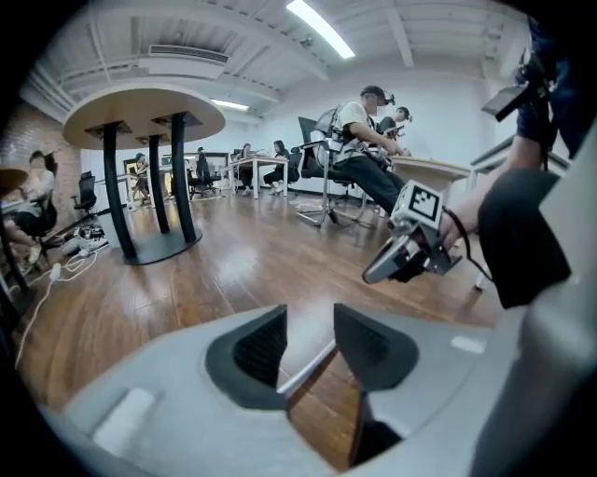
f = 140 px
How far does the camera sit from the pole at column 312, row 359? Answer in cm. Return JSON. -> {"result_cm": 26.1}
How far is the pole at column 312, row 359 located from point column 368, row 115? Answer in cm. Return JSON. -> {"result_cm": 146.6}
In this picture, how far from the camera is point column 393, row 264? Answer in cm. Return JSON. -> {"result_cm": 19.3}
Which of these two is further from the camera: point column 267, row 304, point column 241, row 201? Return JSON. -> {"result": "point column 241, row 201"}
For my depth test, please say which of point column 301, row 216 and point column 417, row 251 is the farther object. Return JSON. -> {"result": "point column 301, row 216"}
What's the distance to point column 368, row 115 from the camera position? Answer in cm. Return JSON. -> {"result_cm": 84.3}
Is it more than 150 cm from the camera to point column 255, row 241? Return JSON. -> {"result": false}
